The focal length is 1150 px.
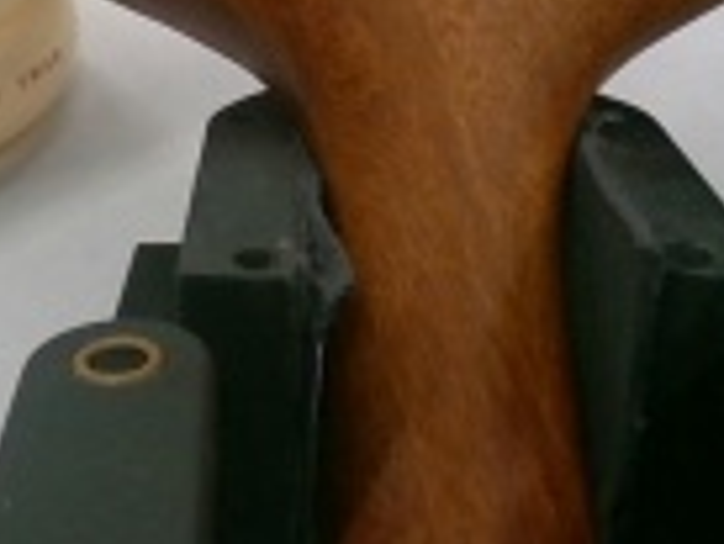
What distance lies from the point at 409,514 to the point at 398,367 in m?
0.01

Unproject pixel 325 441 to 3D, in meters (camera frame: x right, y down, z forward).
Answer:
(-0.003, 0.012, 0.086)

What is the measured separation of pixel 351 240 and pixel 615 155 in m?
0.02

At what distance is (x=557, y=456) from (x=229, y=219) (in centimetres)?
2.8

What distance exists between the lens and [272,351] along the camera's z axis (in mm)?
74

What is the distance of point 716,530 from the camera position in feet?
0.26

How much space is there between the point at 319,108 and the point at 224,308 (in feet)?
0.07

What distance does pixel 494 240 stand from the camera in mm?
83

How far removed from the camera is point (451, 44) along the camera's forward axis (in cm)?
8.3

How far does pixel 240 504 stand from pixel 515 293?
0.080 ft

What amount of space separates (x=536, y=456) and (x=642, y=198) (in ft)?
0.06

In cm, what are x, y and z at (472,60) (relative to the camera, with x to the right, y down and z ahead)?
(0.8, -1.5, 8.3)

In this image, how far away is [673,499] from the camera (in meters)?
0.08

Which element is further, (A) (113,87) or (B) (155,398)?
(A) (113,87)

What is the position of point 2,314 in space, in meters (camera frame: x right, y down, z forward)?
(-0.076, 0.009, 0.241)

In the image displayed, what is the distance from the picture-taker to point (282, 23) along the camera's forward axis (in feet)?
0.28

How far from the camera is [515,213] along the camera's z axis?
0.08 meters

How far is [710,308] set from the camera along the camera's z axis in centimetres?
7.3

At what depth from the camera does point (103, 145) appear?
287mm
